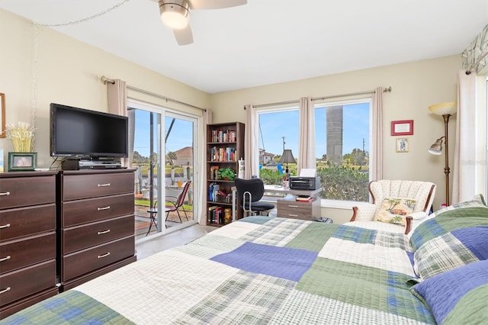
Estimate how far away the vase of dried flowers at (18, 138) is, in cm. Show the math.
Endpoints: (20, 121), (20, 152)
Actual size ≈ 28.7 cm
Apparent size = 152 - 121 = 31 px
Focal length ≈ 250 px
Depth = focal length × actual size / apparent size = 250 × 28.7 / 31 = 231.5 cm
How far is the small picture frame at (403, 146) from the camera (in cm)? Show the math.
Endpoints: (402, 137), (402, 152)
Actual size ≈ 22.4 cm
Apparent size = 152 - 137 = 15 px
Depth = focal length × actual size / apparent size = 250 × 22.4 / 15 = 373.3 cm
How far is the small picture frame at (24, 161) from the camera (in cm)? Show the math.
Endpoints: (8, 161), (37, 162)
Actual size ≈ 25.5 cm
Apparent size = √((37 - 8)² + (162 - 161)²) = 29 px
Depth = focal length × actual size / apparent size = 250 × 25.5 / 29 = 219.8 cm
